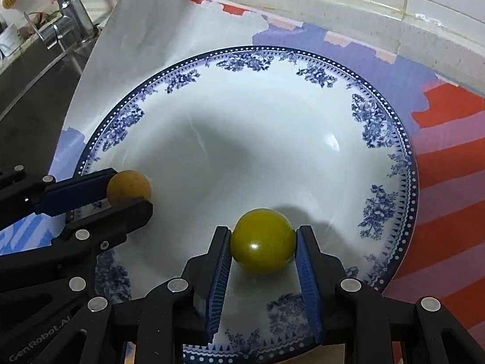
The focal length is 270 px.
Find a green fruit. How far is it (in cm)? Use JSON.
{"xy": [263, 240], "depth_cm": 10.8}
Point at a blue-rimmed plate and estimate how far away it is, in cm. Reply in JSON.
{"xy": [387, 139], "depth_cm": 14.5}
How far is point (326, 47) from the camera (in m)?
0.20
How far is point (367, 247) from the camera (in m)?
0.12
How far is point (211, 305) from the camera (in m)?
0.07
